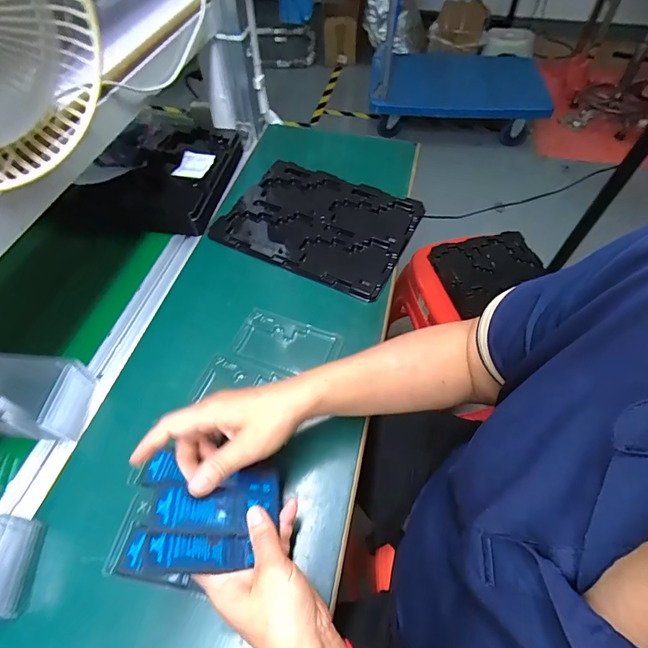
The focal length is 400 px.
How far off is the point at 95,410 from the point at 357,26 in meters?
2.62

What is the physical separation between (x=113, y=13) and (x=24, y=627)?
72.2 centimetres

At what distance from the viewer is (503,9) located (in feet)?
6.98

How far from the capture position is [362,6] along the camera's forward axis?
2239mm

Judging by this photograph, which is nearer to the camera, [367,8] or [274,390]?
[274,390]

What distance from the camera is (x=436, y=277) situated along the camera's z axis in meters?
0.88

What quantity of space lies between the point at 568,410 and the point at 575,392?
0.01m

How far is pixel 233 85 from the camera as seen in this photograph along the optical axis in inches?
26.81

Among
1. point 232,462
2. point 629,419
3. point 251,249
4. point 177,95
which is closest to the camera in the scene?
point 629,419

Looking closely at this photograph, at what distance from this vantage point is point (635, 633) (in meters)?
0.18

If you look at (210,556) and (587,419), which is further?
(210,556)

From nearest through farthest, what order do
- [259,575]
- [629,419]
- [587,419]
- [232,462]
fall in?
[629,419], [587,419], [259,575], [232,462]

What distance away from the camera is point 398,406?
40.4 centimetres

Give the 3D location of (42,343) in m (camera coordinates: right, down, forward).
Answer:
(-0.478, 0.034, 0.682)

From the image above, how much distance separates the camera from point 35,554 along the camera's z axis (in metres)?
0.36

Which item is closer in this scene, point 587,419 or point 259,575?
point 587,419

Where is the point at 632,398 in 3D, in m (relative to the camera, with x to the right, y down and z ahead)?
(0.153, 0.037, 0.199)

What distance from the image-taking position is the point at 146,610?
346mm

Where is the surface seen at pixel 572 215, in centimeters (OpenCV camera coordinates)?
(60.8, -26.6, 98.3)

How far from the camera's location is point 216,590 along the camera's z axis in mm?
290

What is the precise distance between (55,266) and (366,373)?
0.57m

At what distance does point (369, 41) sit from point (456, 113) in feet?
3.34

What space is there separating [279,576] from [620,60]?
9.051ft
